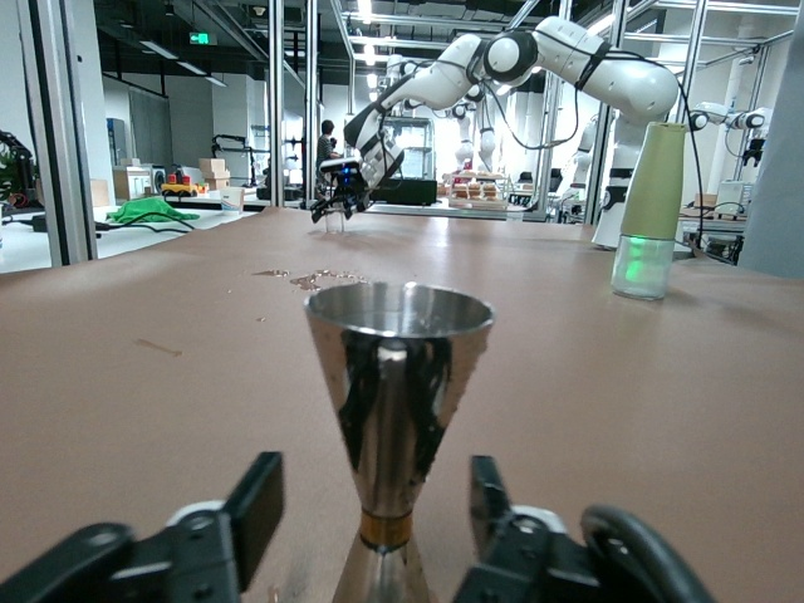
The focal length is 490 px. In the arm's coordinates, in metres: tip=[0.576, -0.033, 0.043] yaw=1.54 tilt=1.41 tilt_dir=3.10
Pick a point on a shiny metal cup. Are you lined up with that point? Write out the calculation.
Shiny metal cup: pixel (400, 346)
Spot straight below the gripper: (373, 598)
Error right in the picture ≈ 0.007 m
Error up in the picture ≈ -0.047 m, after correcting for the viewing angle (in raw pixels, the point is above the landing spot)
Picture right, in the arm's axes = (cos(yaw), sin(yaw)) = (cos(1.54), sin(1.54)) = (0.031, 1.000)
Picture up, in the arm's axes = (-sin(yaw), cos(yaw)) = (-1.000, 0.031)
Move = error right * picture right + error up * picture up = 0.007 * (0.031, 1.000) + (-0.047) * (-1.000, 0.031) = (0.047, 0.006) m
Goal = tip + move = (0.576, -0.033) + (0.047, 0.006) = (0.623, -0.027) m
Distance to move = sqrt(0.047^2 + 0.006^2) = 0.047 m
Lined up (within 0.02 m)? 0.047 >= 0.02, so no
